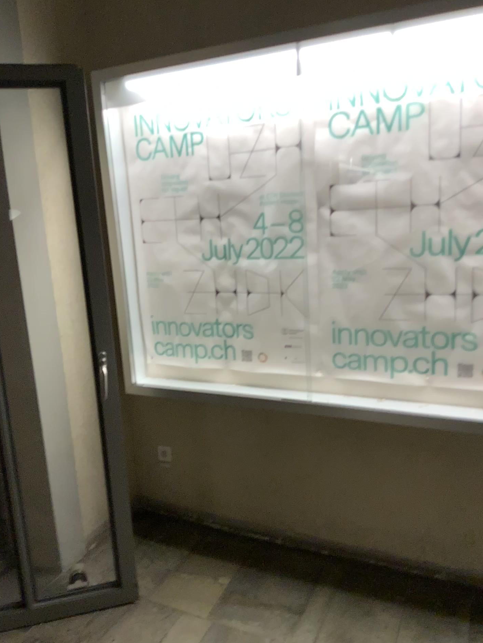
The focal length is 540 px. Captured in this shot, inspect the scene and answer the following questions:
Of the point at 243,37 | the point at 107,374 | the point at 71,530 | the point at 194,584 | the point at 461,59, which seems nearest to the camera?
the point at 461,59

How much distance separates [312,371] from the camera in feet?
7.71

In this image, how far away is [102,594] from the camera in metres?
2.21

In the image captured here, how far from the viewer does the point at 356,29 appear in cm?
193

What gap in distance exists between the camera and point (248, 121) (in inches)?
88.4

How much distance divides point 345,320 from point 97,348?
1007 mm

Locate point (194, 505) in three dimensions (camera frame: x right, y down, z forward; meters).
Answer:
(-0.24, 0.96, 2.82)

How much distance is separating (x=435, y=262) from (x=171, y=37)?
1.50m

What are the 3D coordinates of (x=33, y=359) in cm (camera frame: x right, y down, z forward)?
(-89, 16, 231)

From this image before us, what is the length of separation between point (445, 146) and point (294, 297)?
32.6 inches

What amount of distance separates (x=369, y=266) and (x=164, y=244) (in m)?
0.97

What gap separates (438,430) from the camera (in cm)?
219

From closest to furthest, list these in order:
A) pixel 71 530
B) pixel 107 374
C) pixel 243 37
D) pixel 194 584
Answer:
pixel 107 374 < pixel 243 37 < pixel 194 584 < pixel 71 530

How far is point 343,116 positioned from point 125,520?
5.97ft

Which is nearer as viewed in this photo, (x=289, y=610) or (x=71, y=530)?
(x=289, y=610)

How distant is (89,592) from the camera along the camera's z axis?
2.21m

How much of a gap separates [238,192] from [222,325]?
0.61 m

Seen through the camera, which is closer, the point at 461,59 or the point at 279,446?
the point at 461,59

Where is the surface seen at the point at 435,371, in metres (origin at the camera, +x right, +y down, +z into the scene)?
(0.77, 0.20, 2.12)

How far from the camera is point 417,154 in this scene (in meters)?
1.99

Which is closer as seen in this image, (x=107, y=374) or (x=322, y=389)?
(x=107, y=374)

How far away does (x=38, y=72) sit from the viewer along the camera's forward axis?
1859 mm

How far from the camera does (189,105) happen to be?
2.28 metres
